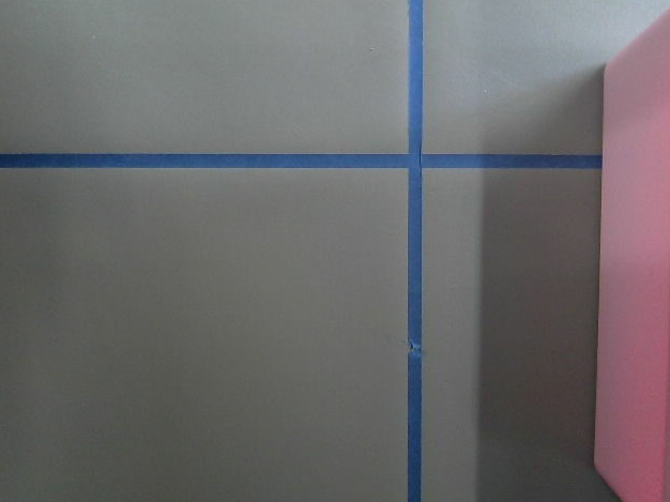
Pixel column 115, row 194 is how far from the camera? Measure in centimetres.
I'd estimate 35 cm.
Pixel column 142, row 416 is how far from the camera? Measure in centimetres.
I'd estimate 36 cm.
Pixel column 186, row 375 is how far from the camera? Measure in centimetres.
I'd estimate 36 cm.
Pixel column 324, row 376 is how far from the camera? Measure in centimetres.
I'd estimate 36 cm.
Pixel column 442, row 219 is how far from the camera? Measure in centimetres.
I'd estimate 35 cm.
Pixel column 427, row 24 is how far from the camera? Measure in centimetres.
I'd estimate 35 cm.
